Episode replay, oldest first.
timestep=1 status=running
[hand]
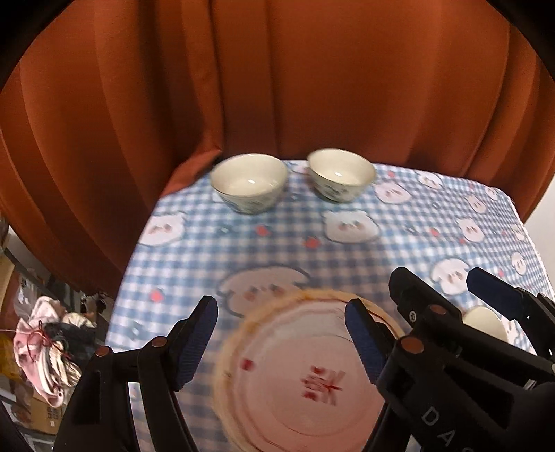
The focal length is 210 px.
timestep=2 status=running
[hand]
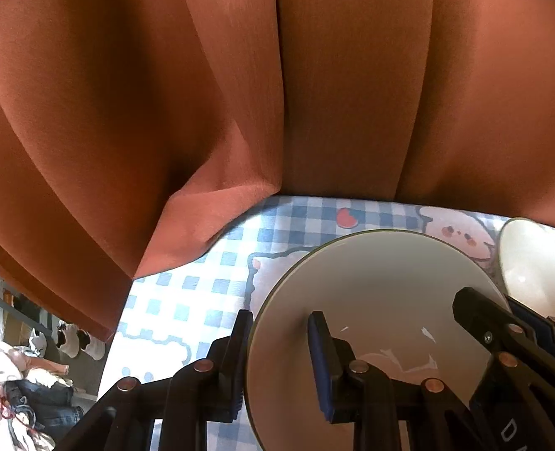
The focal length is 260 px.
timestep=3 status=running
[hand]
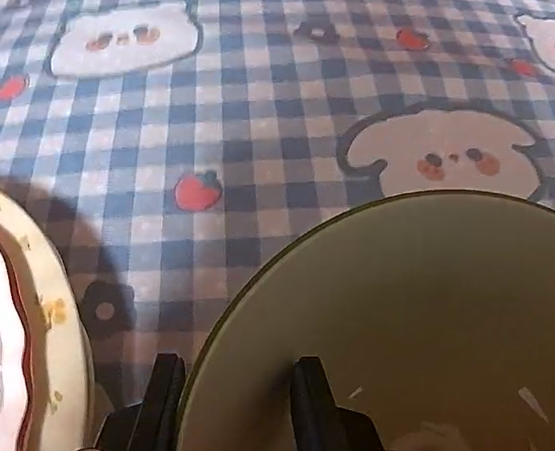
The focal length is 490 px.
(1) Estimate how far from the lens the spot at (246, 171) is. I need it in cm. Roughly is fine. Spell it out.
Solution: twenty-four centimetres
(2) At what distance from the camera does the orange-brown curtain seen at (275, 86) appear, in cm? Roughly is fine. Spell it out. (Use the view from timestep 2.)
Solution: fifteen centimetres
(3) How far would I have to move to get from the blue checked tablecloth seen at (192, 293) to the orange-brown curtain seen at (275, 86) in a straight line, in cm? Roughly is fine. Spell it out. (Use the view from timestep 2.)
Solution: eighteen centimetres
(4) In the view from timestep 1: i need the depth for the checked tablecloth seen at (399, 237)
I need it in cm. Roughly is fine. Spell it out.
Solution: thirty-four centimetres
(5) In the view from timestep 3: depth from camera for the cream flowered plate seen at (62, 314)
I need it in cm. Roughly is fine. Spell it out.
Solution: sixteen centimetres
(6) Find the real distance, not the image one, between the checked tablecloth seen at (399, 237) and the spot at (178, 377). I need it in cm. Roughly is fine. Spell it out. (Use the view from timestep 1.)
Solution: thirty-eight centimetres
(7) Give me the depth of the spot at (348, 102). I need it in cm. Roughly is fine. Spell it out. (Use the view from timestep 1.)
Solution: thirty-six centimetres
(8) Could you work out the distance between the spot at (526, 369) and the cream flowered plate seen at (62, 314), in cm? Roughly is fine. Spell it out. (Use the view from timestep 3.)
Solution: fifteen centimetres
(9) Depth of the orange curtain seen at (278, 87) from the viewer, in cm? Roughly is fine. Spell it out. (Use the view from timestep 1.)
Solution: thirty-three centimetres
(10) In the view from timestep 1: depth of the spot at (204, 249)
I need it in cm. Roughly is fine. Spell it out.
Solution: thirty-two centimetres
